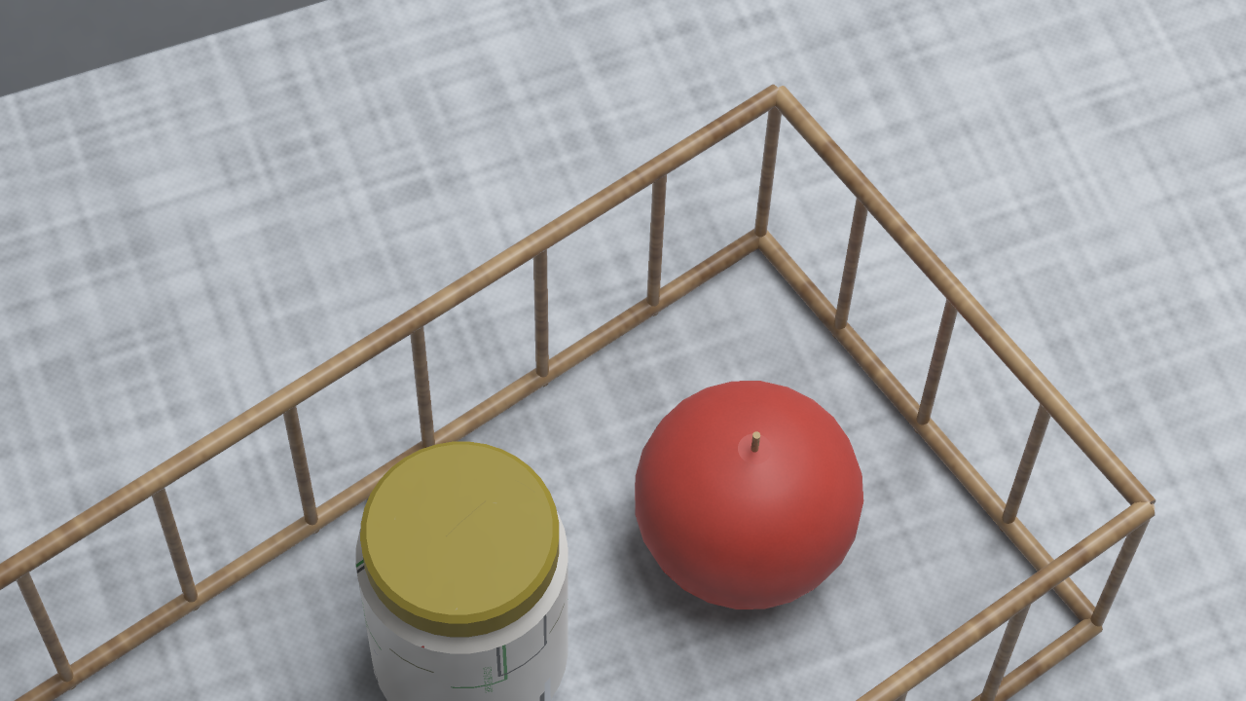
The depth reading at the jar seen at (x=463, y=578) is 84.0 cm.
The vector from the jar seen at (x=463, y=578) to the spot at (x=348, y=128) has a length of 25.5 cm.
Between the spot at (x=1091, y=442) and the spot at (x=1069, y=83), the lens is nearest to the spot at (x=1091, y=442).
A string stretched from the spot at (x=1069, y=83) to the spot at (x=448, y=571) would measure 34.9 cm.
